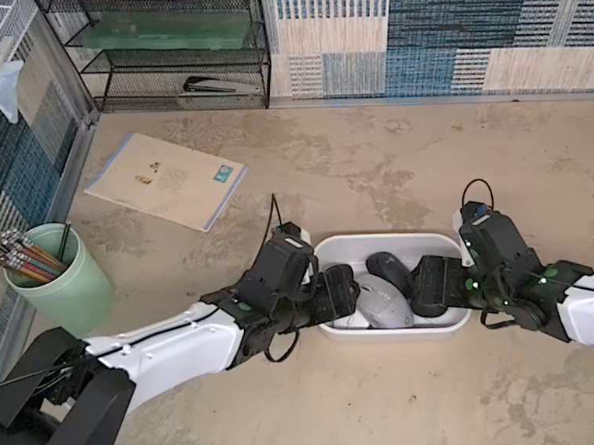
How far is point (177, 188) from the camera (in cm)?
109.2
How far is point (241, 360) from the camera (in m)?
0.66
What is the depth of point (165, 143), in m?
1.16
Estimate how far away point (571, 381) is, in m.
0.87
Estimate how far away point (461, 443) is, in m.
0.82
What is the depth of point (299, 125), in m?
1.20
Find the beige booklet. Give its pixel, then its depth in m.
(176, 184), 1.097 m
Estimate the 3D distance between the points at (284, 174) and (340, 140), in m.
0.13
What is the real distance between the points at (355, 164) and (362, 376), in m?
0.40
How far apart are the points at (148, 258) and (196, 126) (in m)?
0.30
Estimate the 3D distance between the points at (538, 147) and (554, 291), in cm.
58.1
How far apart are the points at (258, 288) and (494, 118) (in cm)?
68.6
